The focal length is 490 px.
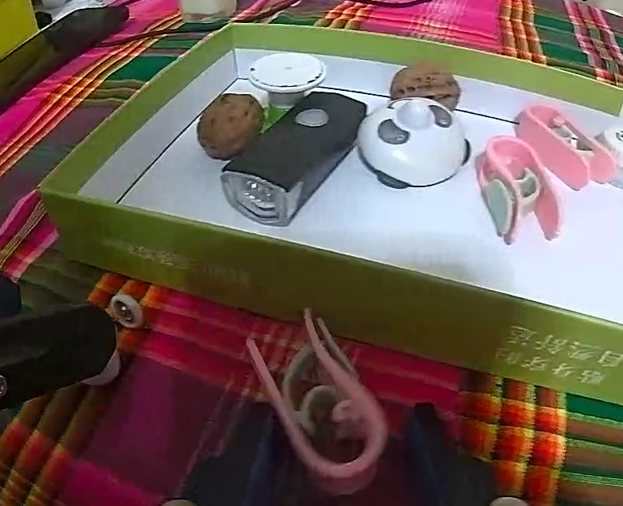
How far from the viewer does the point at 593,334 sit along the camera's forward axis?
10.4cm

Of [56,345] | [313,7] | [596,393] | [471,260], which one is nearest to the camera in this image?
[56,345]

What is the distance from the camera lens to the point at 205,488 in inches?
3.20

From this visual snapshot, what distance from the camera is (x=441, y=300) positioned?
115 mm

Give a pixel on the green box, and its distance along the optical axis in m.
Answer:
(260,272), 0.133 m

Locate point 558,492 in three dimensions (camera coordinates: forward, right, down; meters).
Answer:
(0.105, 0.064, 0.062)

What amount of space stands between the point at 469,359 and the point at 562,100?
0.478ft

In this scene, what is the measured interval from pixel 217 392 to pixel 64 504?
0.056 metres

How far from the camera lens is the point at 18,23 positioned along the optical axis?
14.78 inches

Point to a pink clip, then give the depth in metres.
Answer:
[340,437], 0.107 metres

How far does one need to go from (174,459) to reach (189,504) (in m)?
0.049

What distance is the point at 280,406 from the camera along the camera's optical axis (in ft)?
0.372

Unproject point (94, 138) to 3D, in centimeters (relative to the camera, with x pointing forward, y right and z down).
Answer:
(16.7, -8.1, -4.4)

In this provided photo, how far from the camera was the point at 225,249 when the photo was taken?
5.17 inches

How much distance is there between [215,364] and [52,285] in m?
0.076

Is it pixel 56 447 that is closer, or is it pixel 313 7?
pixel 56 447

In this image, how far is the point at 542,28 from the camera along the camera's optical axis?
0.336 m

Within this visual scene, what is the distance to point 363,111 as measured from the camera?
0.193 m

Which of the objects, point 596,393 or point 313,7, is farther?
point 313,7
